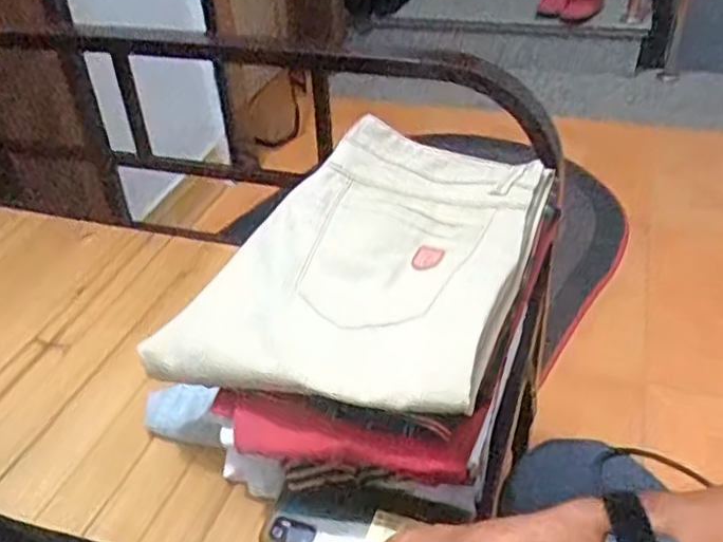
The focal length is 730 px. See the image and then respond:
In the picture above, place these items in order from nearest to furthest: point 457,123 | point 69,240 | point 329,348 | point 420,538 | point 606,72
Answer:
point 420,538, point 329,348, point 69,240, point 457,123, point 606,72

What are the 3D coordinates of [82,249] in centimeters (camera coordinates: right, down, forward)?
(-35.8, -2.7, 93.4)

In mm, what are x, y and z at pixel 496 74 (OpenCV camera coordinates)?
(138, -202, 749)

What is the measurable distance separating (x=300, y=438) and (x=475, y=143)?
1.523m

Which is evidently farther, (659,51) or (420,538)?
(659,51)

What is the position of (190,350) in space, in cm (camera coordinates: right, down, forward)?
(-13.8, 6.4, 58.8)

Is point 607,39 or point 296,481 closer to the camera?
point 296,481

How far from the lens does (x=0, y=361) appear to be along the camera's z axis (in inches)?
31.39

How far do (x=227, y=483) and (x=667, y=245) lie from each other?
1264 mm

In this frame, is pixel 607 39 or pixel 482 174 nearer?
pixel 482 174

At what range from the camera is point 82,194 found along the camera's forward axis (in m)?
1.079

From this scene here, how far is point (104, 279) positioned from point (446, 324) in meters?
0.508

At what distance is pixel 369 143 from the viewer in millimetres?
740

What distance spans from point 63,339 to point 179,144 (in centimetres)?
105.2

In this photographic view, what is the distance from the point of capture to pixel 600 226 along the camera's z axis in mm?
1602

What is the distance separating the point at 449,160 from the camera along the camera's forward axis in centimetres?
73.0

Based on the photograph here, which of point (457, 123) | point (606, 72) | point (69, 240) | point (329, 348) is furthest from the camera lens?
point (606, 72)

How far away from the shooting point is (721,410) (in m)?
1.159

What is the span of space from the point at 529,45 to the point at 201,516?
6.672 ft

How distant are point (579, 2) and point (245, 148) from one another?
1.125m

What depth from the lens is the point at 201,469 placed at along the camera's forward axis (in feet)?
2.057

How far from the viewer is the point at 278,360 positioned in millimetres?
560

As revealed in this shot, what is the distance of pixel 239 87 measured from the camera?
1727mm
